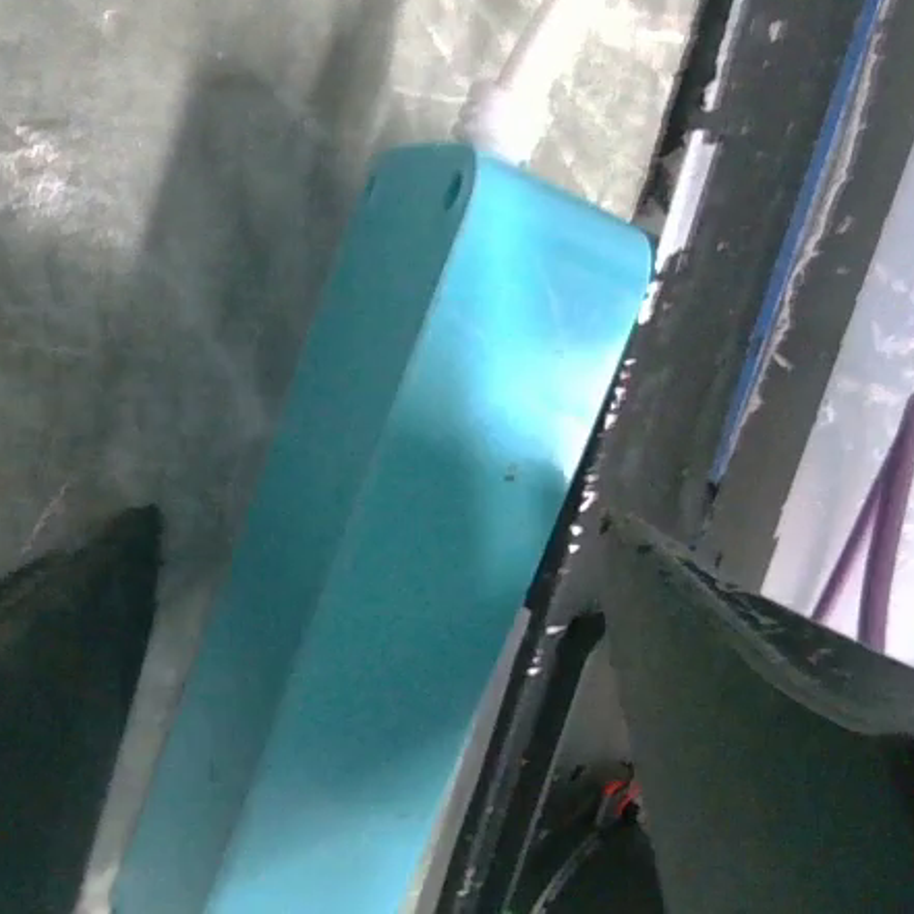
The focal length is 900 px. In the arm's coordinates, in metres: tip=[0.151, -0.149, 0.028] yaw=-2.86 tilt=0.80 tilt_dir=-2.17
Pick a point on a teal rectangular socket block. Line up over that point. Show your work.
Teal rectangular socket block: pixel (477, 311)
Going straight down, the gripper lands at: (375, 527)
Gap right in the image ≈ 0.007 m
Gap up in the image ≈ 0.040 m
Image right, in the arm's axes = (cos(yaw), sin(yaw)) = (cos(-2.86), sin(-2.86)) = (-0.961, -0.278)
Image up, in the arm's axes = (-sin(yaw), cos(yaw)) = (0.278, -0.961)
Move = gap right × image right + gap up × image up = 0.007 × (-0.961, -0.278) + 0.040 × (0.278, -0.961) = (0.004, -0.040) m
New position = tip + move = (0.151, -0.149) + (0.004, -0.040) = (0.155, -0.189) m
Distance to move = √(0.004² + (-0.040)²) = 0.040 m
Lined up to begin with (within 0.02 m)? 0.040 ≥ 0.02, so no
